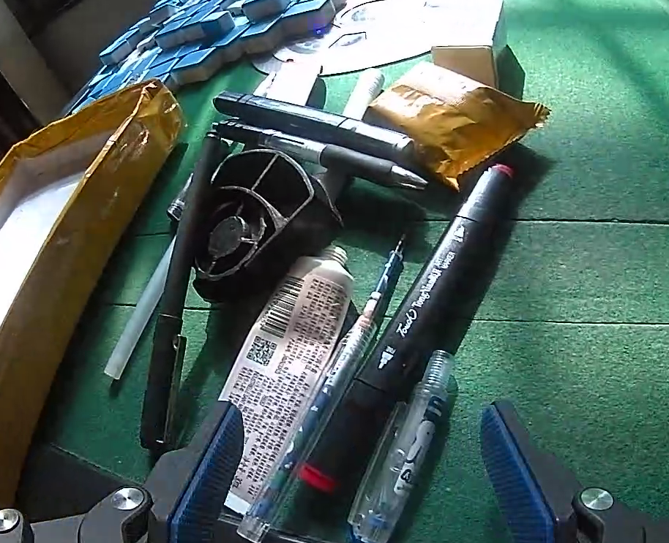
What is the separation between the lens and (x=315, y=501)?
0.443ft

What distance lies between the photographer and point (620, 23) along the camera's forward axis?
250 mm

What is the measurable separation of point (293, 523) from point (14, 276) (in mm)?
286

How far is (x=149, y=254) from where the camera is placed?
243 mm

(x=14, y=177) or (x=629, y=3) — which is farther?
(x=14, y=177)

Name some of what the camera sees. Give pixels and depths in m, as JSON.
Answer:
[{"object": "tabletop", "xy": [648, 167], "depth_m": 0.169}]

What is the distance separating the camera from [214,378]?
0.178 meters

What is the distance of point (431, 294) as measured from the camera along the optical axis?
0.151 metres

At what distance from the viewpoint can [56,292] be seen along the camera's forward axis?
0.199 meters

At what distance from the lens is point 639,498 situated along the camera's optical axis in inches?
3.92

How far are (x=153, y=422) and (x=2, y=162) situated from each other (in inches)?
14.25

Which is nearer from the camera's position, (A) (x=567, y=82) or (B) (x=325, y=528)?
(B) (x=325, y=528)

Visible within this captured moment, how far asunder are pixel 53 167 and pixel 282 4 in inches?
10.54

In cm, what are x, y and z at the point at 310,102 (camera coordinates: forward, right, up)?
(26.1, -1.5, 10.3)

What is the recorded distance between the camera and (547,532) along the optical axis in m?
0.064

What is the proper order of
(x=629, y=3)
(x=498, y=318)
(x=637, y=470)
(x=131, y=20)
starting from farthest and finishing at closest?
1. (x=131, y=20)
2. (x=629, y=3)
3. (x=498, y=318)
4. (x=637, y=470)

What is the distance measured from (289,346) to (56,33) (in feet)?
6.783

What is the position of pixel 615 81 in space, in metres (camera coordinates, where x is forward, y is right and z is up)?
(0.211, 0.164, 0.116)
